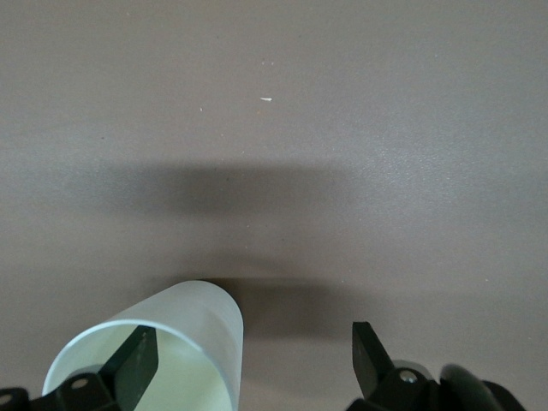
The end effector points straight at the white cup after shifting 2.4 cm left and 1.5 cm up.
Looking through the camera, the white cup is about 14.2 cm away.
